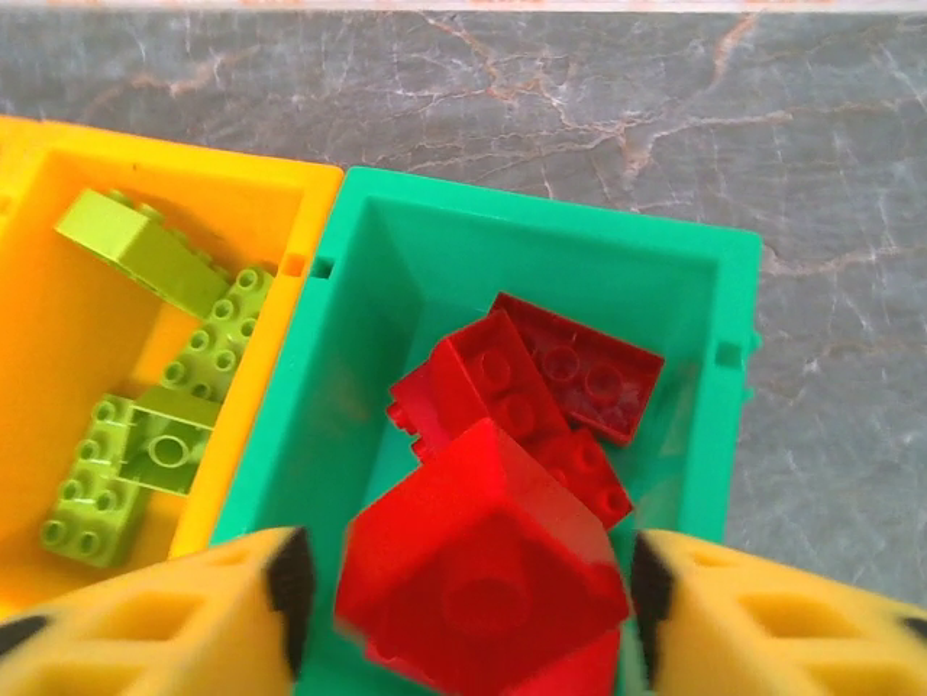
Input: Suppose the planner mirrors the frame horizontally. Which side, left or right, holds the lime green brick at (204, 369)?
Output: right
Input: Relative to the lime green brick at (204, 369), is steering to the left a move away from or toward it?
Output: toward
